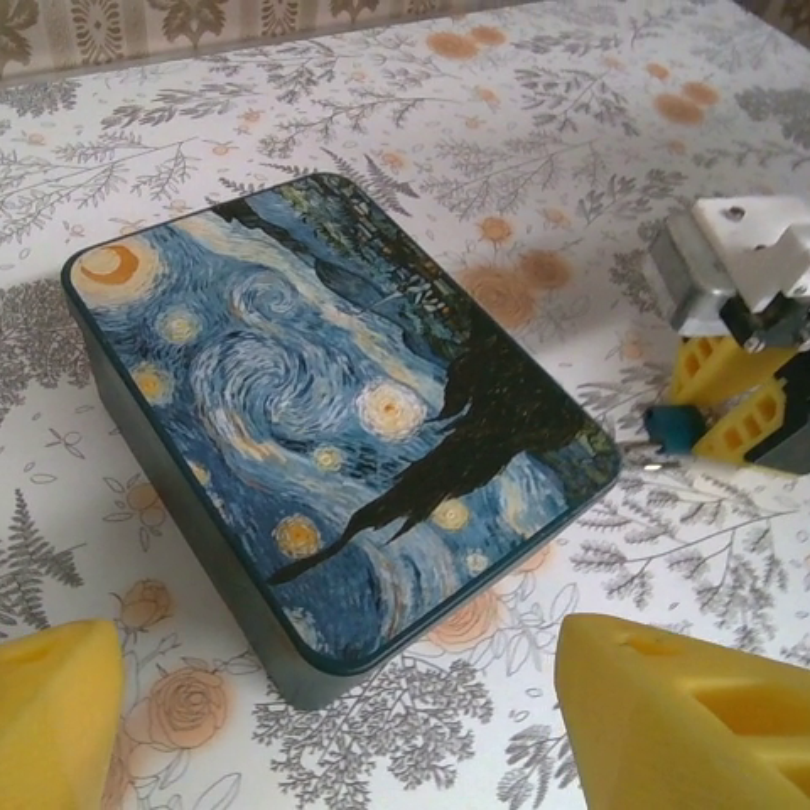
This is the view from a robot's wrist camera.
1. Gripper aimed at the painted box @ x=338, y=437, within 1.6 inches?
yes
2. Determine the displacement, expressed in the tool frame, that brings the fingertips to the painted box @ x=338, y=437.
0.1 inches to the right; 1.2 inches down; 4.6 inches forward
